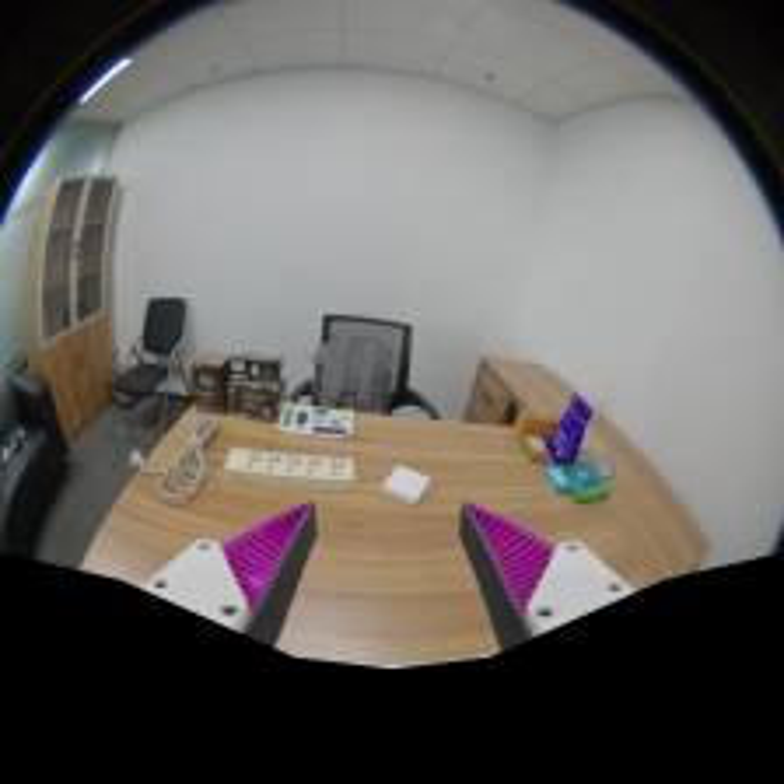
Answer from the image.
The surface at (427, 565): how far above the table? Around 0 mm.
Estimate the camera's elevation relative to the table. Around 441 mm.
